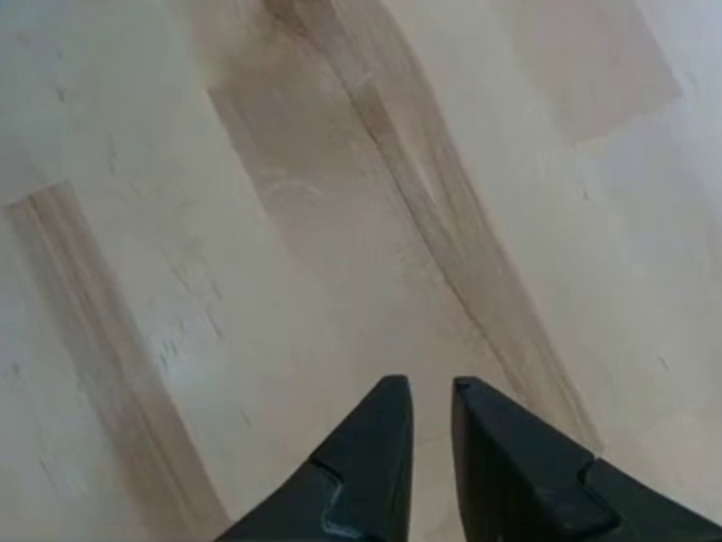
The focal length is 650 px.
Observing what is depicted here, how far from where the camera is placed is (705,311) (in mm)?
190

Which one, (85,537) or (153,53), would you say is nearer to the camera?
(85,537)

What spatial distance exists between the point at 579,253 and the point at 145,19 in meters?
0.141

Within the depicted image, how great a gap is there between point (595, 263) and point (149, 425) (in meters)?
0.133

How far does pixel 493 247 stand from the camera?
7.38 inches

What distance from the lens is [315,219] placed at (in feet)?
0.605

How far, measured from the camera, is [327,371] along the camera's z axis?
17.8 cm

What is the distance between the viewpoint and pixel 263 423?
174mm

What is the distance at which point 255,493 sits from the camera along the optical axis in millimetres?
171

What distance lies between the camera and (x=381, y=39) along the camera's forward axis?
0.195 m

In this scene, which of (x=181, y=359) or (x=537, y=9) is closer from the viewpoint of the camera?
(x=181, y=359)

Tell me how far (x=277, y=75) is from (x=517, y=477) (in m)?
0.146

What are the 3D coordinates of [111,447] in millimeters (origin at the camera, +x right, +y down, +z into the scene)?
(-65, 46, 169)

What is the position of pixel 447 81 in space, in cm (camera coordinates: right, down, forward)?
(2.6, -5.6, 19.5)

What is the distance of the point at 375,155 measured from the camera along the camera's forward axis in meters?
0.189

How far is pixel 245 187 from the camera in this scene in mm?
184

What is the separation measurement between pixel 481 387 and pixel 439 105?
4.42 inches

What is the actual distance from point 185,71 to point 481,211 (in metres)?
0.093

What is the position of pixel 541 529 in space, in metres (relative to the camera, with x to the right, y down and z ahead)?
(0.020, 0.028, 0.069)

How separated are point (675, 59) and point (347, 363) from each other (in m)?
0.139

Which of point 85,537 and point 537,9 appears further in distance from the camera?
point 537,9
